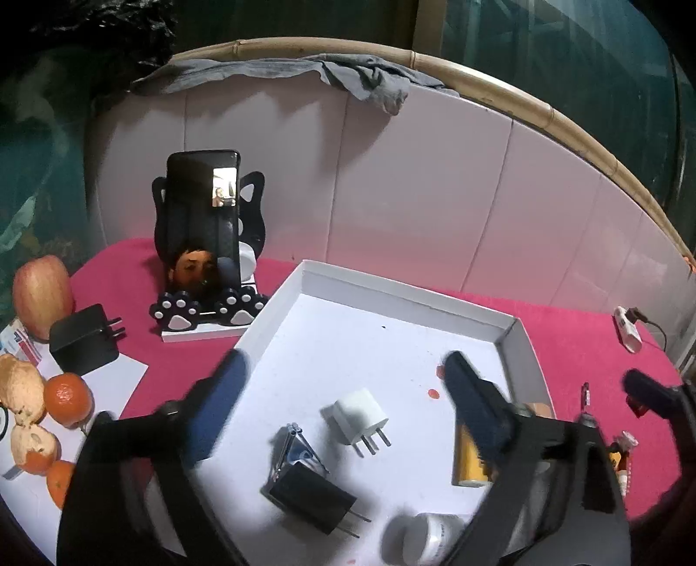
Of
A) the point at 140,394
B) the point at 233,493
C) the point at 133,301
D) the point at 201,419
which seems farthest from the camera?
the point at 133,301

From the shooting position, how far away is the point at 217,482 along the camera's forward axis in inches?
4.70

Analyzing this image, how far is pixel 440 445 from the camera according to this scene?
166mm

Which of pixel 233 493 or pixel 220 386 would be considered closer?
pixel 220 386

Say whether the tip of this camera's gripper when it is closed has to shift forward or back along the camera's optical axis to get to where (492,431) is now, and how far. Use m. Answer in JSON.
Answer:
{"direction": "back", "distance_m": 0.067}

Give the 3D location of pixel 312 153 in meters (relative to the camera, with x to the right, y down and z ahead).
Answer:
(-0.034, -0.146, 0.269)

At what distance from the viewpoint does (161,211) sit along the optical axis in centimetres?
20.7

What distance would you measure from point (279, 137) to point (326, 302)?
0.630 feet

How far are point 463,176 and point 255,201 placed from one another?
9.32 inches

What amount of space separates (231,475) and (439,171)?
342 mm

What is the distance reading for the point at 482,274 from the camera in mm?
342

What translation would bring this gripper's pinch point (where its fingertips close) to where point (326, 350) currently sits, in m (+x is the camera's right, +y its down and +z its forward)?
(-0.014, 0.024, 0.103)

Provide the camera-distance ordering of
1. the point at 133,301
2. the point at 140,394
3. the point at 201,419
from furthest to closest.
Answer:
1. the point at 133,301
2. the point at 140,394
3. the point at 201,419

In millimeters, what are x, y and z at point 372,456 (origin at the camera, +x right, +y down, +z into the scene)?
(20, 118, 156)

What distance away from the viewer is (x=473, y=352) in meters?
0.257

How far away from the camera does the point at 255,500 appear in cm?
11.6

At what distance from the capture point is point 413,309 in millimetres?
277

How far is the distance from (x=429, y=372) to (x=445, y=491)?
11.3 centimetres

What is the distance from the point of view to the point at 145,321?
0.211 metres

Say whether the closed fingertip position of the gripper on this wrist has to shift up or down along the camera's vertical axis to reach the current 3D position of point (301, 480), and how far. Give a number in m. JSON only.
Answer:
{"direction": "down", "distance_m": 0.074}

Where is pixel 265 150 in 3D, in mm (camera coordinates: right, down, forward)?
(-88, -152, 266)

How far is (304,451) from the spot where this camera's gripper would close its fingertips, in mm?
69

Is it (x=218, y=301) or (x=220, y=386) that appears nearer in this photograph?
(x=220, y=386)

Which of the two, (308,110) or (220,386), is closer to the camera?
(220,386)

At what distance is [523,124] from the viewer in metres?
0.231

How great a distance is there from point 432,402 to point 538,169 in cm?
31.2

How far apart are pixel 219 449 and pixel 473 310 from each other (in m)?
0.268
